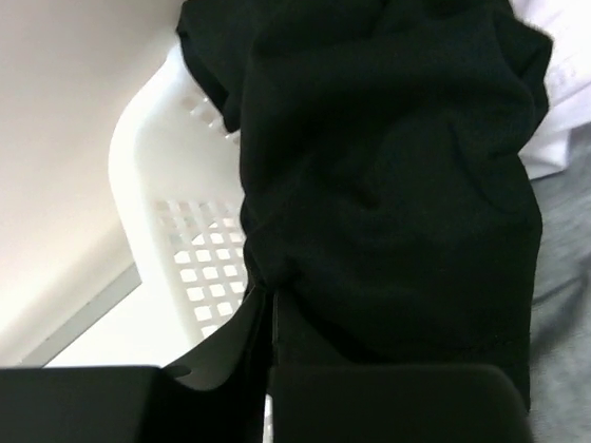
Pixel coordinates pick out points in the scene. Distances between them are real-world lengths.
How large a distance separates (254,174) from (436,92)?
0.061 meters

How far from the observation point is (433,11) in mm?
134

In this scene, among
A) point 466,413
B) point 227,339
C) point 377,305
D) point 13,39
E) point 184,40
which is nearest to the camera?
point 466,413

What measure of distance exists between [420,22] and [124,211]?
0.156m

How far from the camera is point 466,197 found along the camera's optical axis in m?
0.126

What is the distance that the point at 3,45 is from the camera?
0.162 meters

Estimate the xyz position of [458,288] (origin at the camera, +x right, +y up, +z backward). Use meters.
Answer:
(0.050, -0.020, -0.127)

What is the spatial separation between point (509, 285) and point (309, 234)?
64 millimetres

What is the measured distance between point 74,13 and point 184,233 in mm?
106

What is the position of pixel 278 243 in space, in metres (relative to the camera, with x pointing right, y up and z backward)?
(-0.006, -0.007, -0.130)

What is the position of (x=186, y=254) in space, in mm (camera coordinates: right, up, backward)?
(-55, -17, -206)

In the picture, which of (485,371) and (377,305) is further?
(377,305)

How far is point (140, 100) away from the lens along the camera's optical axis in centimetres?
21.7

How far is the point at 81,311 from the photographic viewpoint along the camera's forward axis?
1.264 ft

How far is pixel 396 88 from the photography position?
0.127 m

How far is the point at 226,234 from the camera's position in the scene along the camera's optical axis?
231mm

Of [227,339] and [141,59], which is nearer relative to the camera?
[227,339]

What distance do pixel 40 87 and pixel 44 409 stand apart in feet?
0.639

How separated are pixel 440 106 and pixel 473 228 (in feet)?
0.127

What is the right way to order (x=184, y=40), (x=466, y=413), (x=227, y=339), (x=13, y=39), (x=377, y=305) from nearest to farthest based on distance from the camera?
1. (x=466, y=413)
2. (x=227, y=339)
3. (x=377, y=305)
4. (x=13, y=39)
5. (x=184, y=40)

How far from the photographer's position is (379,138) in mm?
133

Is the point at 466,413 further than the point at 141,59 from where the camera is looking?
No

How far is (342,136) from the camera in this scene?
13.4cm
